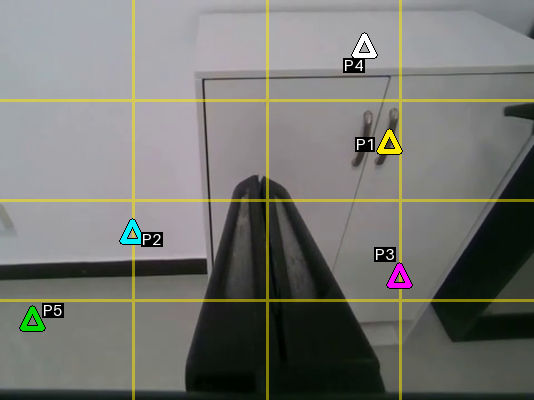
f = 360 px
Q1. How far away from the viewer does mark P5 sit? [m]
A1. 0.960 m

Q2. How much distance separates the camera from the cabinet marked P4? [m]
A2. 0.536 m

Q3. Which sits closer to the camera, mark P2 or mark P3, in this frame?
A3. mark P3

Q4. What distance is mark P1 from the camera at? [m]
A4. 0.545 m

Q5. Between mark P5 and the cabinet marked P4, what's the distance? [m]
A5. 1.059 m

